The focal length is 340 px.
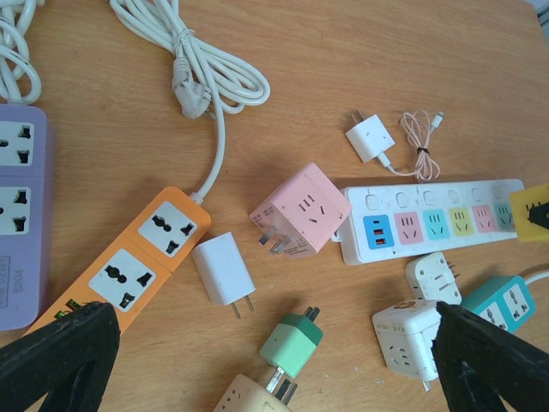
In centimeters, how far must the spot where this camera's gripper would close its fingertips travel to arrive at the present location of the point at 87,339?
4.8

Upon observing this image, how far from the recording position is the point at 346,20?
17.84 inches

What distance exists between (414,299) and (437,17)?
0.453 m

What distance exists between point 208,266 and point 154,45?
232mm

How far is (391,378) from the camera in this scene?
340mm

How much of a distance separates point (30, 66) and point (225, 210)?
19.4 cm

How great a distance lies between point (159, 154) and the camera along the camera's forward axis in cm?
30.8

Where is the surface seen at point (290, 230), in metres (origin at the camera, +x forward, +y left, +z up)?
(0.283, -0.016, -0.023)

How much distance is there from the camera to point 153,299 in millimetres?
274

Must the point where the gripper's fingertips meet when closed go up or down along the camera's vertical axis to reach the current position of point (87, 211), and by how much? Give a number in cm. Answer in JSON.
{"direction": "up", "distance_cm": 2.7}

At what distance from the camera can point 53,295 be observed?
24.9 cm

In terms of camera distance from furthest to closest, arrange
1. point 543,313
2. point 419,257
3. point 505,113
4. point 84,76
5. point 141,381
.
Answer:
1. point 505,113
2. point 543,313
3. point 419,257
4. point 84,76
5. point 141,381

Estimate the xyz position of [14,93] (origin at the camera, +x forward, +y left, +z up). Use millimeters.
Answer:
(261, 203, 86)

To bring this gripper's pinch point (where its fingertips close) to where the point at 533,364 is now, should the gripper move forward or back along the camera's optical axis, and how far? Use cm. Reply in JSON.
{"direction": "back", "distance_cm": 3.7}

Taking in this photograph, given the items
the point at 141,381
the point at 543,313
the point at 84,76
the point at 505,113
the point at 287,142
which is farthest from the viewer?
the point at 505,113

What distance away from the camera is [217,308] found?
29.2 centimetres

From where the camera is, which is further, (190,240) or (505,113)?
(505,113)

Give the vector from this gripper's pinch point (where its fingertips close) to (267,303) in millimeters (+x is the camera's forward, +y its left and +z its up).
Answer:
(215, 5, -58)

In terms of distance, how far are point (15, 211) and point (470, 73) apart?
0.621 meters

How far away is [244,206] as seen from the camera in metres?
0.327

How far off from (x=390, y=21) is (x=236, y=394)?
1.693 ft

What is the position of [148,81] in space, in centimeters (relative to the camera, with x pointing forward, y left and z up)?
(32.2, 11.9, 11.7)

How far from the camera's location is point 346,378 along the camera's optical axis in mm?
321

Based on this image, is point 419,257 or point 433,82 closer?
point 419,257

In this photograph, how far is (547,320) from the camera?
453 mm

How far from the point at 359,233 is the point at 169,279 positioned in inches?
7.27

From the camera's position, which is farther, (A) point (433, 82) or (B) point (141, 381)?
(A) point (433, 82)
